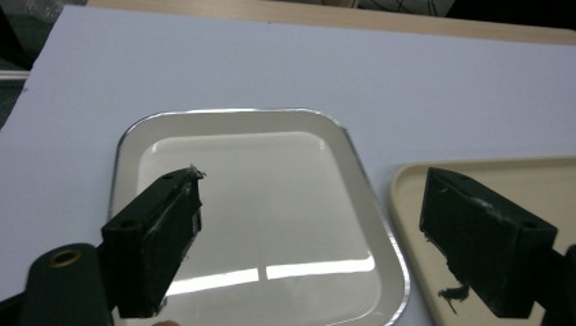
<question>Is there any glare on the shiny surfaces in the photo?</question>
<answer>Yes, bright white reflections show on the pale tray with the silver rim.</answer>
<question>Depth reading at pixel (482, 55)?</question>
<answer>16.6 inches</answer>
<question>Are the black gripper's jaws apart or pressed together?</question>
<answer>Apart</answer>
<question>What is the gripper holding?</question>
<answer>Nothing</answer>
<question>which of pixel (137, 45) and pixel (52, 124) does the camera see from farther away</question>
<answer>pixel (137, 45)</answer>
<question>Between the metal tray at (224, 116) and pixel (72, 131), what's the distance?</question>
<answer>4.3 inches</answer>
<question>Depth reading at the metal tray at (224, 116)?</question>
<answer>9.4 inches</answer>
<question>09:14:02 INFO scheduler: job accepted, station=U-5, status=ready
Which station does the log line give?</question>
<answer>U-5</answer>
